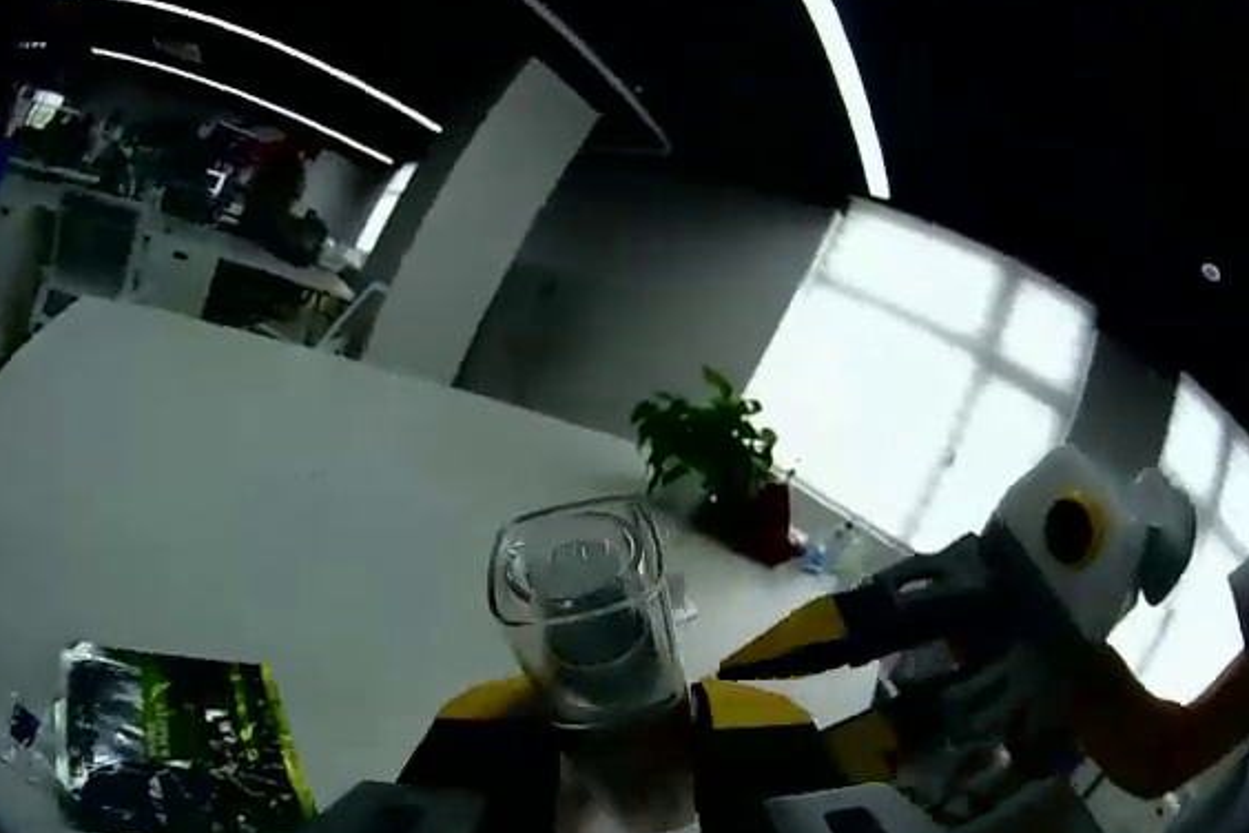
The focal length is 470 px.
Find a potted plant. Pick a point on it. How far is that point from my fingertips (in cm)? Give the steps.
Where the fingertips would meet: at (614, 649), depth ≈ 12.4 cm
Potted plant: at (709, 444), depth ≈ 104.9 cm
Ahead = object depth - fingertip depth = 104.9 - 12.4 = 92.5 cm
Right of the fingertips ≈ 19.7 cm
Down from the fingertips ≈ -10.4 cm
Distance = sqrt(ahead^2 + right^2 + down^2) = sqrt(92.5^2 + 19.7^2 + (-10.4)^2) = 95.1 cm
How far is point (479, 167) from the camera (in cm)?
230.3
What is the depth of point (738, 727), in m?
0.08
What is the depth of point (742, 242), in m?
2.64
